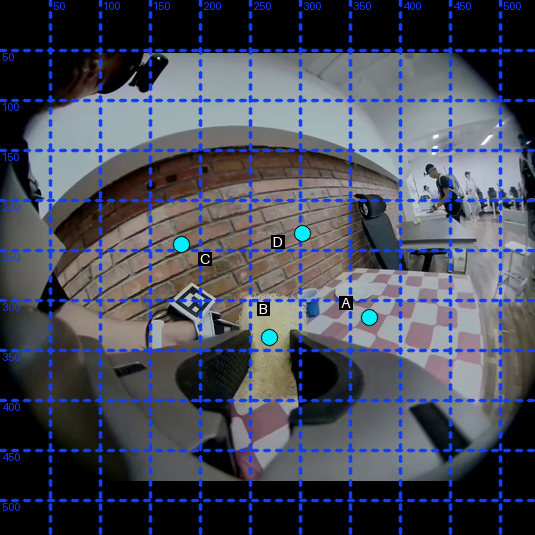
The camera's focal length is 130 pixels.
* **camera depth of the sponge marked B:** 10.3 centimeters
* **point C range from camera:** 34.7 centimeters
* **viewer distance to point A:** 31.3 centimeters
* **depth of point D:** 54.0 centimeters
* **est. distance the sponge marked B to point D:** 50.8 centimeters
